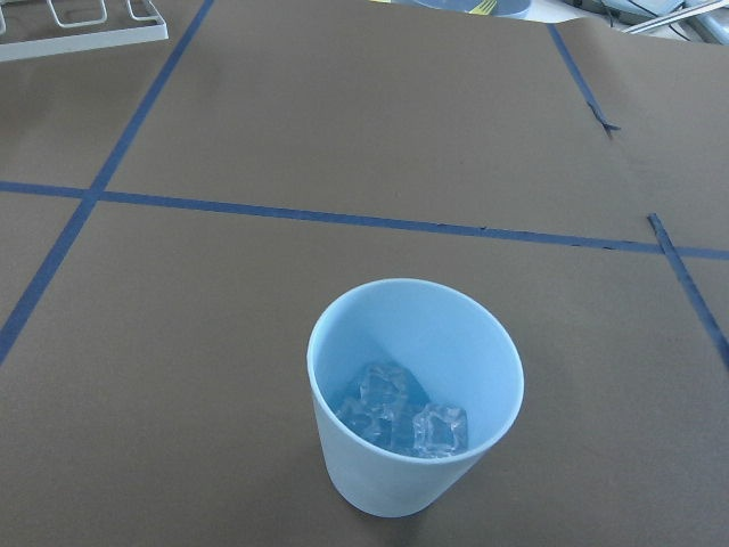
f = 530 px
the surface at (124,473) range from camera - 23.4 centimeters
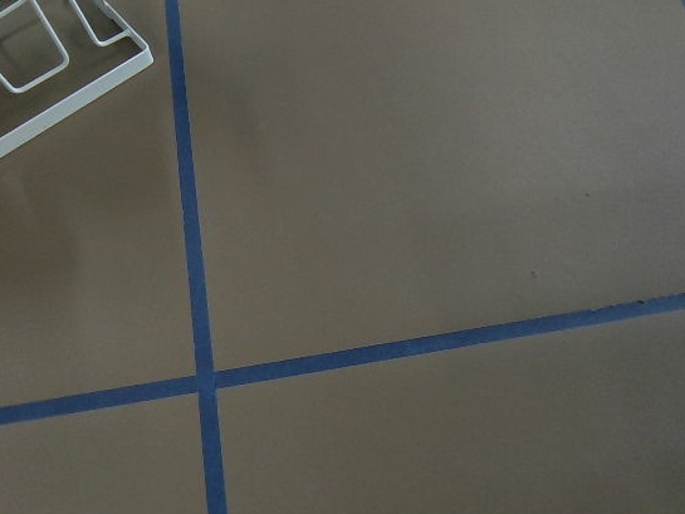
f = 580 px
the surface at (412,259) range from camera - 36.6 centimeters
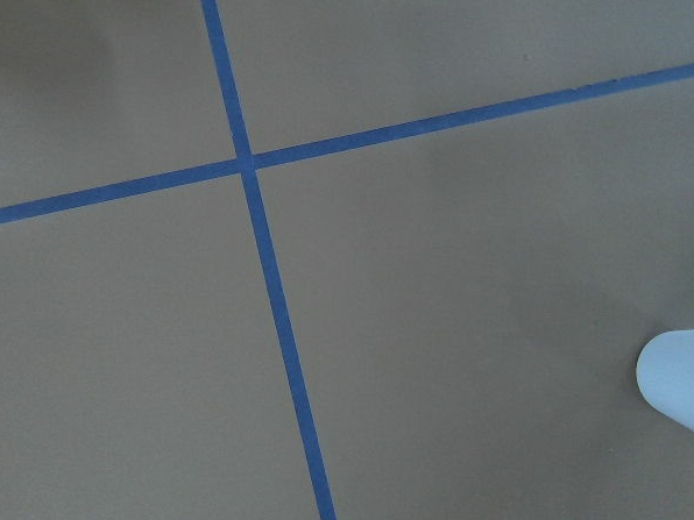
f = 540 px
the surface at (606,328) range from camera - 37.6 centimeters
